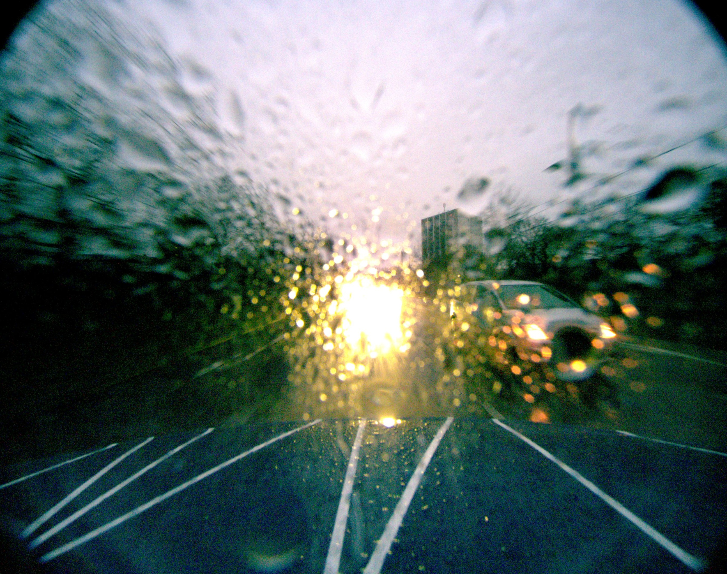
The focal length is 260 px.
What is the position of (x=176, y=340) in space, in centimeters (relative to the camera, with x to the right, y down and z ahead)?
(-613, 163, 829)

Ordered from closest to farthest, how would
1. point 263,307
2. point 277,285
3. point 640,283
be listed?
1. point 263,307
2. point 277,285
3. point 640,283

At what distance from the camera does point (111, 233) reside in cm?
1247

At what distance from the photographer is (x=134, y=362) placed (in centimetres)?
594

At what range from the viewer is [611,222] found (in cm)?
3031

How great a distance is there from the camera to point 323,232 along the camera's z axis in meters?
29.7

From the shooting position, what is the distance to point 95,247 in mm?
11742

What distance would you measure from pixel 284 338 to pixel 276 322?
4.11 m

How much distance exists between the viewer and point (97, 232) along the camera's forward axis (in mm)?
11647

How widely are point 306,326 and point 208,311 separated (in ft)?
19.8

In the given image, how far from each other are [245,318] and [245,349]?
6.60 m

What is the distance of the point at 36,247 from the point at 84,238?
1850mm

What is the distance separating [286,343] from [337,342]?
163 centimetres

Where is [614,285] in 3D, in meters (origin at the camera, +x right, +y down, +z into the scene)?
(32.04, -0.57, 32.79)

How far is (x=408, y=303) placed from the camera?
24066mm

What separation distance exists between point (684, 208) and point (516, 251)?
33.8 meters

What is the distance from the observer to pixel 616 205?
31259mm

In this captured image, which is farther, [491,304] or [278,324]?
[278,324]

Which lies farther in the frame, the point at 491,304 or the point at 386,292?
the point at 386,292

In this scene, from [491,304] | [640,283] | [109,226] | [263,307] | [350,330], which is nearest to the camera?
[491,304]

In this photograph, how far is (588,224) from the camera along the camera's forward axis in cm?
3289

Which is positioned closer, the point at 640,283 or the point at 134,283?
the point at 134,283

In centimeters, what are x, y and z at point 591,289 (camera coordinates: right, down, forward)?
(3088, -2, 3485)
